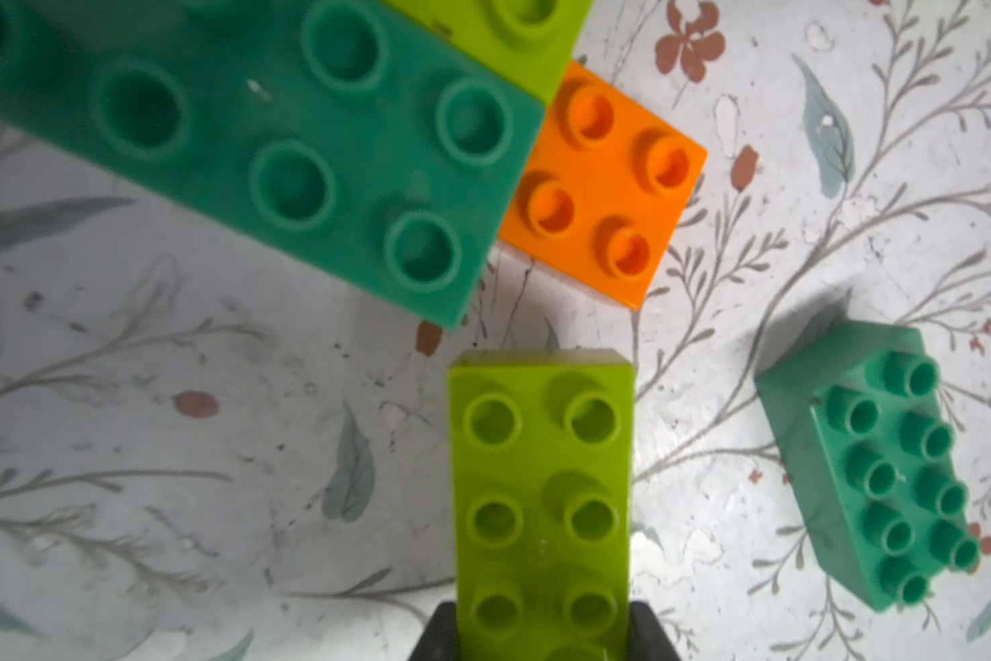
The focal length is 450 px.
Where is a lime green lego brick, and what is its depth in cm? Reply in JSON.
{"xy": [543, 410], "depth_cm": 7.5}
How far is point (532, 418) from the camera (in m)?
0.075
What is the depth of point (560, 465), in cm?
7.6
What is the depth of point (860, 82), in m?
0.105
